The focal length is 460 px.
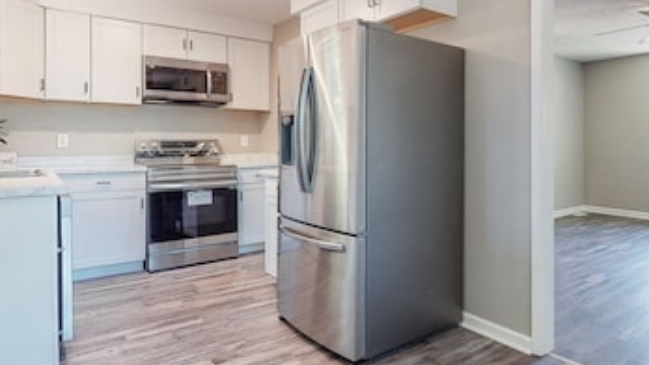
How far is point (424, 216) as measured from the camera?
8.51 feet

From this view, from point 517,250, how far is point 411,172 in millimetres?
744

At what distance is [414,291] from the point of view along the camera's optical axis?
2590 mm

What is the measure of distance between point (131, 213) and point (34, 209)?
6.32 ft

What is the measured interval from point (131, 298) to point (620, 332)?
3.31m

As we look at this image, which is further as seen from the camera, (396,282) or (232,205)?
(232,205)

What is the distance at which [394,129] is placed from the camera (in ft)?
7.99

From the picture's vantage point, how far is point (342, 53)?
238 cm

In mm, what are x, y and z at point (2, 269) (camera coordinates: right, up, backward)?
(-1387, -369, -2485)

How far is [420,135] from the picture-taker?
2531mm

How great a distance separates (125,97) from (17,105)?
2.71 feet

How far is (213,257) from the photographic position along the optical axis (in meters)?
4.65

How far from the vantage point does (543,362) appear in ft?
7.55

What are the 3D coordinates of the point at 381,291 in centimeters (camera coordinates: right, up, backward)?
(33, -57, -247)

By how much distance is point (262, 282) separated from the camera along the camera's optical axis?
13.0 feet

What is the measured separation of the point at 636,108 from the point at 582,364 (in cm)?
519

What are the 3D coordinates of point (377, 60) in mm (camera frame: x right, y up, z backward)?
(292, 638, -2338)

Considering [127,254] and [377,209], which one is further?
[127,254]

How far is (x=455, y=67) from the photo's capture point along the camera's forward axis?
264 cm

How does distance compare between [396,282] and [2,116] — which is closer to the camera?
[396,282]

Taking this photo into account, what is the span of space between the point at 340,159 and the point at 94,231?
2.69 meters
